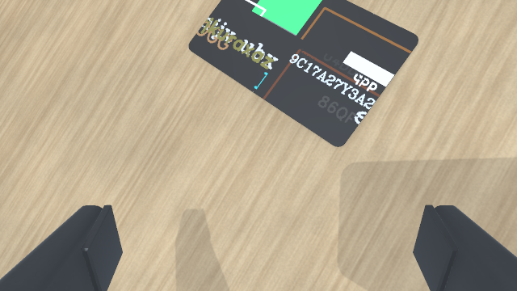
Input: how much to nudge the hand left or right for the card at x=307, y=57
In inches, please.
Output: Right 0.7 inches
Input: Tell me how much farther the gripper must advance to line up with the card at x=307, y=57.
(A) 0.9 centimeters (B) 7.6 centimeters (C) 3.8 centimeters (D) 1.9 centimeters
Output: (B)
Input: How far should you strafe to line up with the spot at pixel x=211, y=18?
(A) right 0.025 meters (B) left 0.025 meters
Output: (B)
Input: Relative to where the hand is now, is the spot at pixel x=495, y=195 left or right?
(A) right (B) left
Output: (A)
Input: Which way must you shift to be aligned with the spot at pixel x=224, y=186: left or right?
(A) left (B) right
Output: (A)
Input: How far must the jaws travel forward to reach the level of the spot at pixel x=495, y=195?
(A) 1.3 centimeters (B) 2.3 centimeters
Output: (B)
